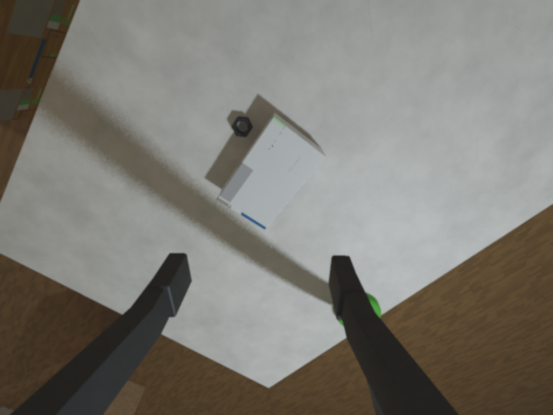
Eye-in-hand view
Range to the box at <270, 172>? around 36.1 centimetres
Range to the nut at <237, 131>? around 36.4 centimetres
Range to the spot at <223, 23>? around 31.5 centimetres
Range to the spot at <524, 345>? around 163.1 centimetres
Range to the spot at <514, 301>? around 145.9 centimetres
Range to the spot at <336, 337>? around 58.1 centimetres
